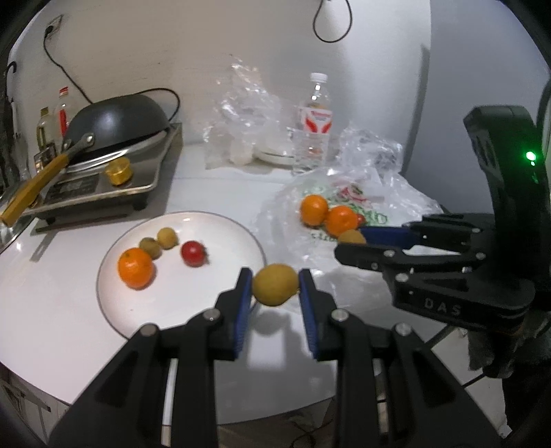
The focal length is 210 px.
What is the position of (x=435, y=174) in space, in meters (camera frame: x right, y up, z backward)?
(0.548, 0.162, -0.549)

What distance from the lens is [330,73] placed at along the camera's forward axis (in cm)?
59.0

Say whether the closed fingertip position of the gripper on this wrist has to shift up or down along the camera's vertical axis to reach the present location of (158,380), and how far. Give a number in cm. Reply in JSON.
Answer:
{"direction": "down", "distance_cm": 1.7}

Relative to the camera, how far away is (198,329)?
0.219 ft

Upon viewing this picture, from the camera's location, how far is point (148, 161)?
27.8 centimetres

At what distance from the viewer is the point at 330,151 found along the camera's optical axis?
0.394 metres

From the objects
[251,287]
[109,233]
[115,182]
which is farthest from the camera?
[109,233]

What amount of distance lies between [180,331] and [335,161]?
0.373 metres

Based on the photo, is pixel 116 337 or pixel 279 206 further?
pixel 279 206

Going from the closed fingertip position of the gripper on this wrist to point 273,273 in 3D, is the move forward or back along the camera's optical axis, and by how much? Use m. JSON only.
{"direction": "back", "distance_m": 0.021}

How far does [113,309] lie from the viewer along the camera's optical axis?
0.456ft

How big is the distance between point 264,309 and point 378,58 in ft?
3.033

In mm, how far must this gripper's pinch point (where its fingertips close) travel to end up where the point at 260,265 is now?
68

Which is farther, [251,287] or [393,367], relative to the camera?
[251,287]

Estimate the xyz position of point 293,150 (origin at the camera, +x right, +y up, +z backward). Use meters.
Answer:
(0.042, 0.152, -0.426)

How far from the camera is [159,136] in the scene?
1.218ft

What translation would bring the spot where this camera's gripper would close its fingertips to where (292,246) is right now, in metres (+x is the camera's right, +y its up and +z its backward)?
(0.021, 0.009, -0.098)

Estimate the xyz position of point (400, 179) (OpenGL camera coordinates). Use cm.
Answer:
(25.5, 8.7, -36.3)

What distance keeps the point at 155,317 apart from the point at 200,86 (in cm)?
63.7

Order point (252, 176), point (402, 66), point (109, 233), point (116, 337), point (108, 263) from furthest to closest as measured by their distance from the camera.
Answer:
point (402, 66) → point (252, 176) → point (109, 233) → point (108, 263) → point (116, 337)

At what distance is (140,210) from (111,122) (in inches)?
8.06

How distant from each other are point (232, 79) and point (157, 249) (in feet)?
1.113

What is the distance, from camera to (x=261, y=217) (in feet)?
0.954

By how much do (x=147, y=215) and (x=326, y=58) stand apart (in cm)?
72.3

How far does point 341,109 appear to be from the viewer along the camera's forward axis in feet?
2.236

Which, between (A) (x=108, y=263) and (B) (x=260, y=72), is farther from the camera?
(B) (x=260, y=72)

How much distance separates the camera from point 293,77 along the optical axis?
0.579 metres
